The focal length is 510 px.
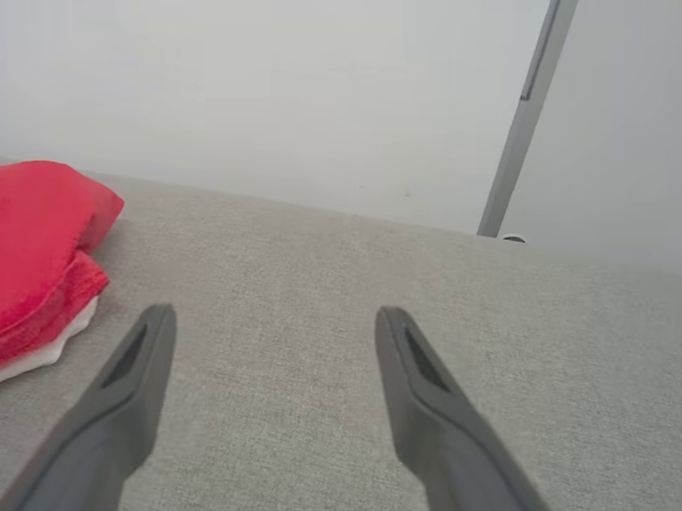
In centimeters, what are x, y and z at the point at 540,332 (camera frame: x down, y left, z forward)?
(4.9, -12.6, 34.8)

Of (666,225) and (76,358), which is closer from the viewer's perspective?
(76,358)

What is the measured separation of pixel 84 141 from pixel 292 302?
51.7 centimetres

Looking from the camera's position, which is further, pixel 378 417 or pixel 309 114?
pixel 309 114

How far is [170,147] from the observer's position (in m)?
0.668

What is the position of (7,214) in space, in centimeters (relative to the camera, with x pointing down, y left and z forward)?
(-2.2, 17.9, 25.0)

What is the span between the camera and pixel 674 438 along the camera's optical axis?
0.950 feet

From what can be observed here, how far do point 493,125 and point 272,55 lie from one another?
0.276 metres

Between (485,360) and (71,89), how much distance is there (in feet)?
2.027

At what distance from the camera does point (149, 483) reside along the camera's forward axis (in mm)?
208

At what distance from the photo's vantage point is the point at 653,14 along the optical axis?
58.5cm

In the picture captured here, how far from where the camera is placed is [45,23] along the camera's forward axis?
0.587 m

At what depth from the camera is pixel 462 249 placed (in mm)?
437

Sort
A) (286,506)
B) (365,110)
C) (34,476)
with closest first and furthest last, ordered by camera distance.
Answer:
1. (34,476)
2. (286,506)
3. (365,110)

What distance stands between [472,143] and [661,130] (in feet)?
0.738

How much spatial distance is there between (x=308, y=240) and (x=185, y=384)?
0.174 meters

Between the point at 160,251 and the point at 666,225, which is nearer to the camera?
the point at 160,251

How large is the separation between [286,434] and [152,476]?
0.204 feet

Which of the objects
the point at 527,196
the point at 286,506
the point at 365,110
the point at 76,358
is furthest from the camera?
the point at 527,196

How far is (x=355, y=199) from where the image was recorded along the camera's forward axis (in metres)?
0.689

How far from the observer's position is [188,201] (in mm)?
435

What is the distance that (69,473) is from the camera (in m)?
0.065

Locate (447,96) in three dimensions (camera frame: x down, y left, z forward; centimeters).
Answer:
(-18.7, -12.4, 61.0)
